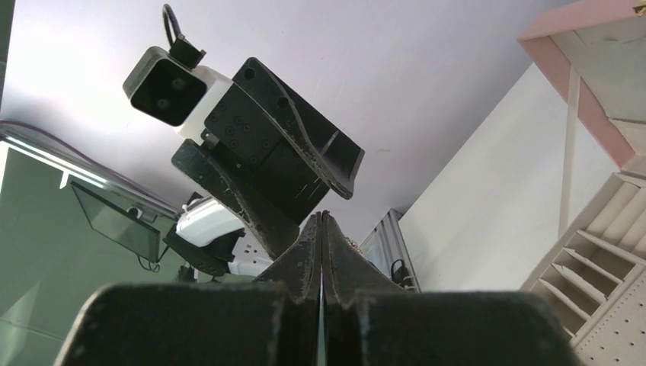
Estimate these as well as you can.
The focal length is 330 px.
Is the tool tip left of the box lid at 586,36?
Yes.
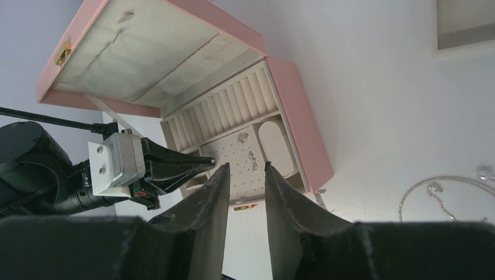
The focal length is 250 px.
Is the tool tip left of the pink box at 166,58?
No.
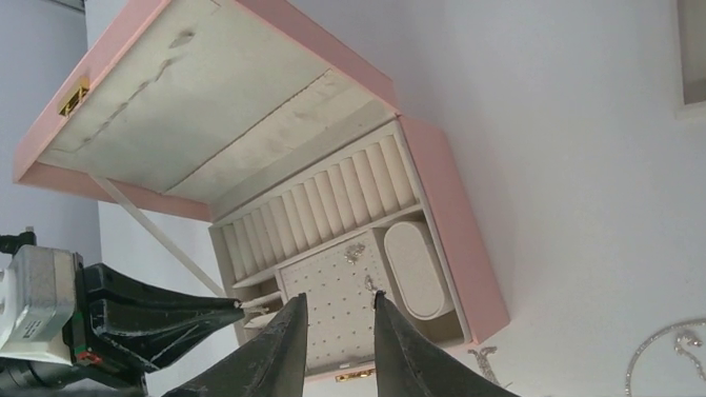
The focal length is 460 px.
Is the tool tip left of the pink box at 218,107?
No.
